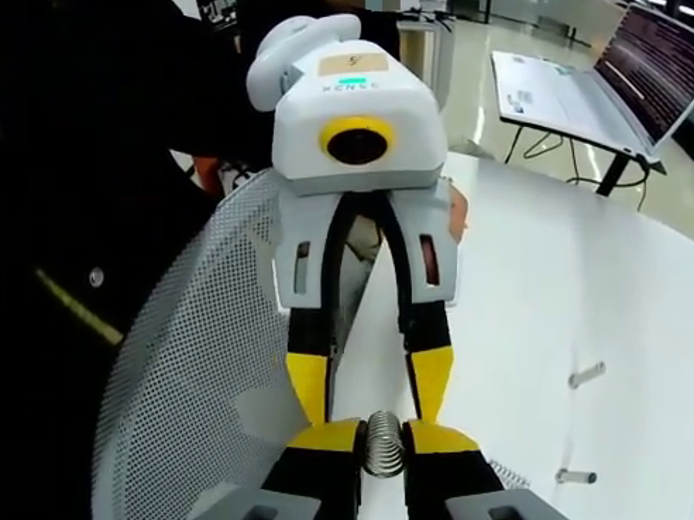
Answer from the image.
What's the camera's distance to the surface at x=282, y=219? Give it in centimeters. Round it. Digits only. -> 15
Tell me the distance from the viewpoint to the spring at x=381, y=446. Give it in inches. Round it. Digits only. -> 4
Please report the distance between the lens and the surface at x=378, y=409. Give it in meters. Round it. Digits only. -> 0.26
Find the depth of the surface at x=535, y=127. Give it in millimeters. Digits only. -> 312
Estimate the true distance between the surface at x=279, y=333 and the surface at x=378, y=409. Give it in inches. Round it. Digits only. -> 5
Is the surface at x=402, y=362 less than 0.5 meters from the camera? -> yes
